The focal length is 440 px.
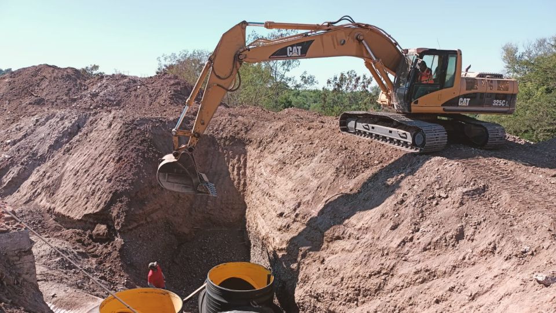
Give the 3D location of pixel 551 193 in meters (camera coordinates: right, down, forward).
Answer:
(4.61, 0.63, 7.34)

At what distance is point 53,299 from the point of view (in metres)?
8.09

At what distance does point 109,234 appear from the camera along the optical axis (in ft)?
35.3

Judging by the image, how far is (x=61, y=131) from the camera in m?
13.8

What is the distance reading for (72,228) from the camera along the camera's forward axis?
11156 millimetres

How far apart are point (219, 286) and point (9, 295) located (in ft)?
12.0

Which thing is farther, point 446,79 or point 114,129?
point 114,129

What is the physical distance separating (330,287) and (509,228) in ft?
9.89

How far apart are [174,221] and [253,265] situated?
12.2 ft

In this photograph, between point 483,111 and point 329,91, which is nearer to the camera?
point 483,111

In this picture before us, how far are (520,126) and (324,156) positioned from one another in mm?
13875

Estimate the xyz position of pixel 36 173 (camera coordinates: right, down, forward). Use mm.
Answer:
(-7196, 508, 12945)

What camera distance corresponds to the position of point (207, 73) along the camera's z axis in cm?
862

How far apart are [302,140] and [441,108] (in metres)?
3.49

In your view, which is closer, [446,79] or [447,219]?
[447,219]

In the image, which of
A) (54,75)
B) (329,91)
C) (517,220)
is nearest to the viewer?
(517,220)

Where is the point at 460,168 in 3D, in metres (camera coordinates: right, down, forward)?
(3.26, 0.22, 7.79)

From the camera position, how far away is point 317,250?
8352 mm

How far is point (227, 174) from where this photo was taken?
12.6 m

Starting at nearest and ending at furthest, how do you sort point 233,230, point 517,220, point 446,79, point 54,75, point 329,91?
point 517,220 → point 446,79 → point 233,230 → point 54,75 → point 329,91

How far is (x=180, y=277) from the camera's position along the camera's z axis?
1117 centimetres

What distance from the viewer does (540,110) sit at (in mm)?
19141

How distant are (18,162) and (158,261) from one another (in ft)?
19.7
